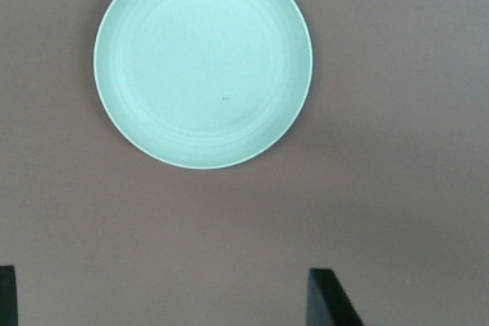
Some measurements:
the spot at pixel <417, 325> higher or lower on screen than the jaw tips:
lower
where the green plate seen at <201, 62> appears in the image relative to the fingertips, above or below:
above
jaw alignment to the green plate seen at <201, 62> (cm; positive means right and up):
2, 6
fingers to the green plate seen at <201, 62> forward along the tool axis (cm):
37
